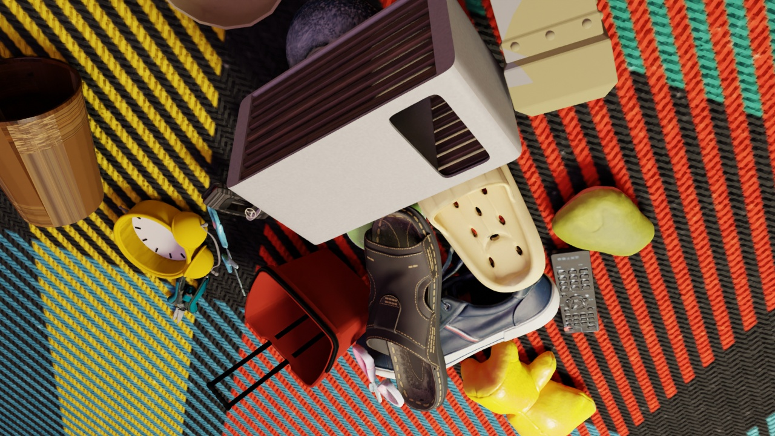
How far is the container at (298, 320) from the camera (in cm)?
69.4
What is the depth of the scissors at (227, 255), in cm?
74.5
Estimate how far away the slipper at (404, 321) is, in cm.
64.3
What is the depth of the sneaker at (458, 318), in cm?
71.9
